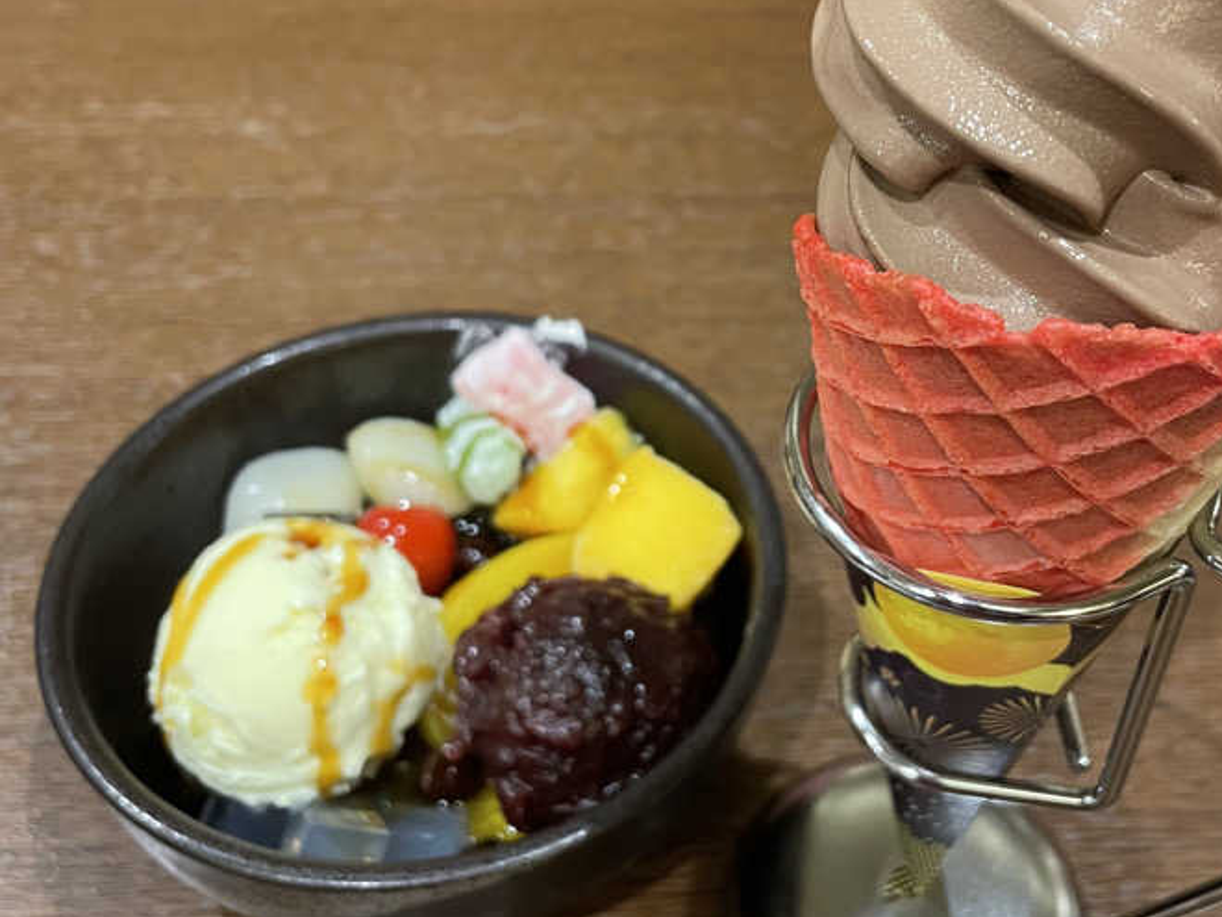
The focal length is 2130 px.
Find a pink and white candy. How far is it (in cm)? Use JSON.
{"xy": [524, 391], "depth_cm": 40.1}
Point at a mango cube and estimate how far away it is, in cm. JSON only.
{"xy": [656, 528], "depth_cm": 38.0}
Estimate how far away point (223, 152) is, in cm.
52.2
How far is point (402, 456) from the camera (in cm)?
40.2
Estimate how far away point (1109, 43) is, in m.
0.27
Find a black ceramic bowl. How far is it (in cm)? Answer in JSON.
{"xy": [184, 514], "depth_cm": 38.7}
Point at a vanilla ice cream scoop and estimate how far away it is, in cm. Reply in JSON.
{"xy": [295, 660], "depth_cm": 35.3}
